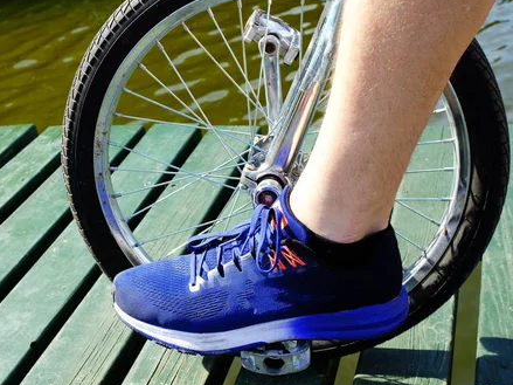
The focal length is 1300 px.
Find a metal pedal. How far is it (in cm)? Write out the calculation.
Position in the image: (278, 358)
Endpoints: (241, 363), (310, 353)
Size in the image = √((310 − 241)² + (363 − 353)²) = 70 px
Physical size ≈ 7.4 cm
Depth = focal length × physical size / size in the image = 1300 × 7.4 / 70 = 137.4 cm
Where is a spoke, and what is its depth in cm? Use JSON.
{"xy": [245, 69], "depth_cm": 156.7}
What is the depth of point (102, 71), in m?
1.440
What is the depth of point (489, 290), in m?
1.533
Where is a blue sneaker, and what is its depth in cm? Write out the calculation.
Position in the image: (265, 287)
Endpoints: (116, 298), (401, 277)
Size in the image = √((401 − 116)² + (298 − 277)²) = 286 px
Physical size ≈ 28.9 cm
Depth = focal length × physical size / size in the image = 1300 × 28.9 / 286 = 131.4 cm
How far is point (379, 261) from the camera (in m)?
1.268
